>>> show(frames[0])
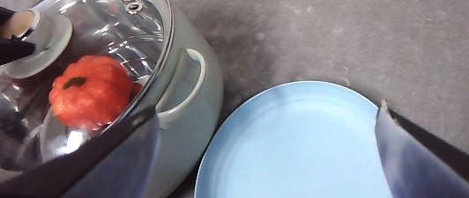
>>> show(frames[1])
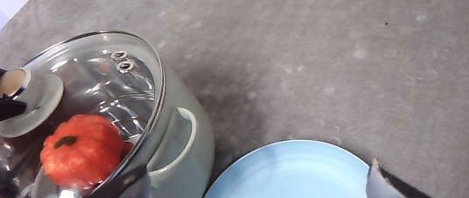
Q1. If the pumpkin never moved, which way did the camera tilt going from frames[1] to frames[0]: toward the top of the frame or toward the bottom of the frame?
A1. Toward the bottom of the frame

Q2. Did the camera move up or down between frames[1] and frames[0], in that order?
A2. Down

